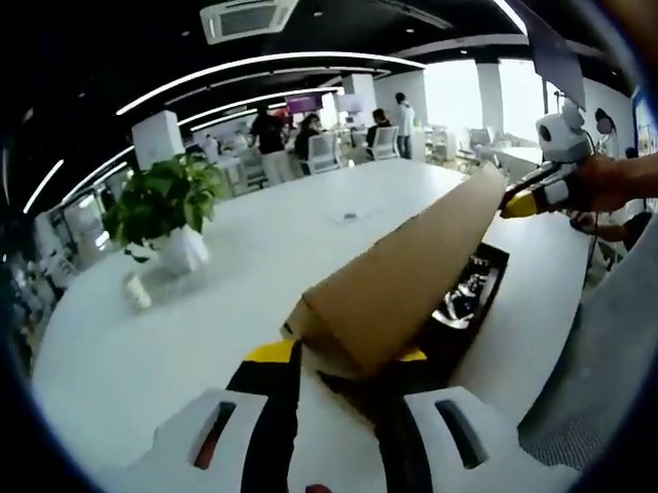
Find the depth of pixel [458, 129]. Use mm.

3931 millimeters

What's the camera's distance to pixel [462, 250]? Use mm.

116 millimeters

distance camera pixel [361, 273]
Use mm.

94 millimeters

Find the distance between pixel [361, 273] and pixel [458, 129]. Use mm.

5445 millimeters

